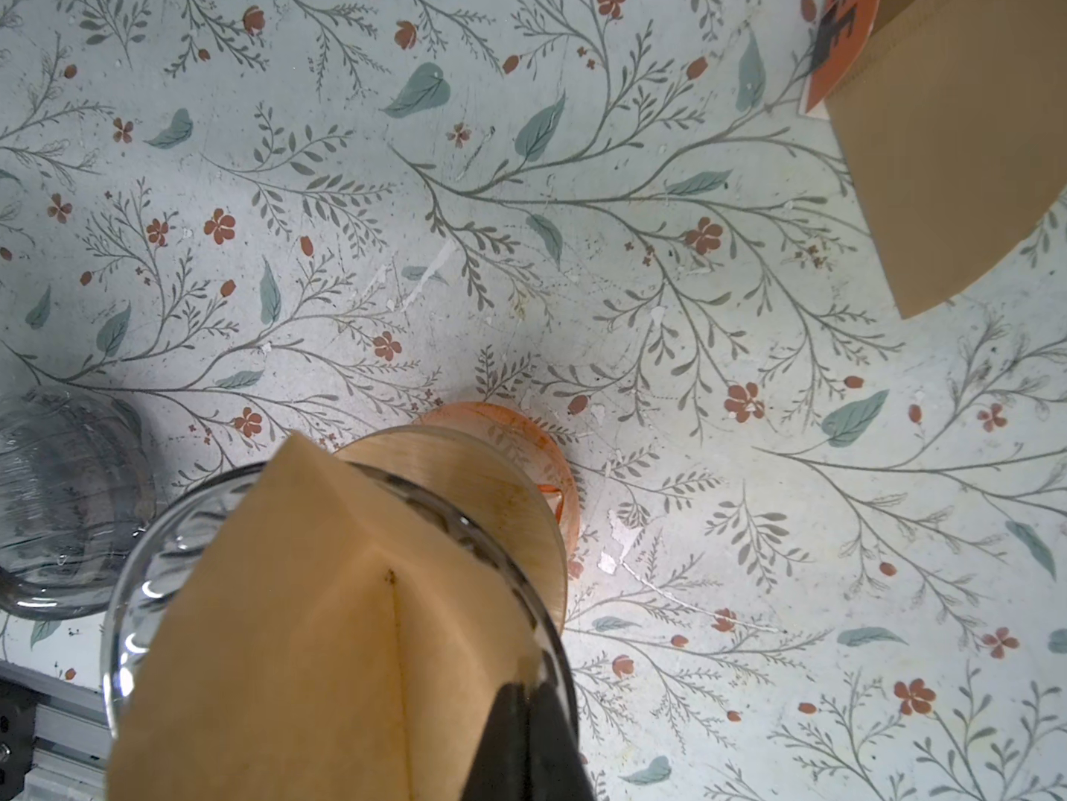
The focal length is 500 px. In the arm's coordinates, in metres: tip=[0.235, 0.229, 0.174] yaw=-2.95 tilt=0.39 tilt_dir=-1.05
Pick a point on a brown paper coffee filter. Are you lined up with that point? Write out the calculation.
Brown paper coffee filter: at (972, 98)
Spot straight below the gripper: (549, 572)
Gap right in the picture ≈ 0.145 m
Gap up in the picture ≈ 0.148 m
Picture right, in the arm's axes = (cos(yaw), sin(yaw)) = (cos(-2.95), sin(-2.95)) = (-0.982, -0.190)
Picture up, in the arm's axes = (-sin(yaw), cos(yaw)) = (0.190, -0.982)
Move = gap right · picture right + gap up · picture up = 0.145 · (-0.982, -0.190) + 0.148 · (0.190, -0.982) = (-0.114, -0.173) m
Target = tip + move = (0.235, 0.229) + (-0.114, -0.173) = (0.121, 0.056) m
Distance to move = √((-0.114)² + (-0.173)²) = 0.207 m
Lined up (within 0.02 m)? 0.207 ≥ 0.02, so no
